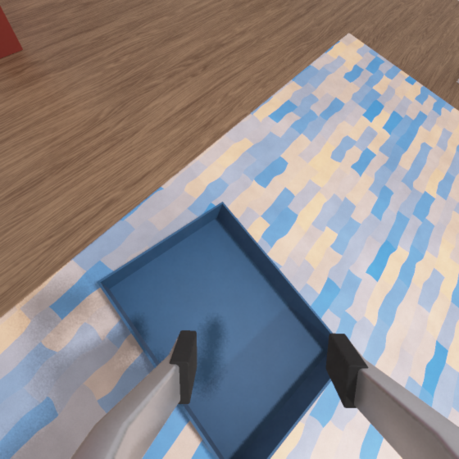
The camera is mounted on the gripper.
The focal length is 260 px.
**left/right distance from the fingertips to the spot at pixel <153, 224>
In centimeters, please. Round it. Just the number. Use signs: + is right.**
-12

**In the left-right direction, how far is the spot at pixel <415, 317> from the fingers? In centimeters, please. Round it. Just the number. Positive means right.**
+25

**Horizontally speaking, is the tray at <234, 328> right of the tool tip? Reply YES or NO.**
NO

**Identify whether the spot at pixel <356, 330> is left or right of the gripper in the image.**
right

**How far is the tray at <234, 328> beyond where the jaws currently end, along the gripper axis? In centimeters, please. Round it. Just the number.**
14

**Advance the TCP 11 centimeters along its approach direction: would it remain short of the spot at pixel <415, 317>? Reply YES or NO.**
YES

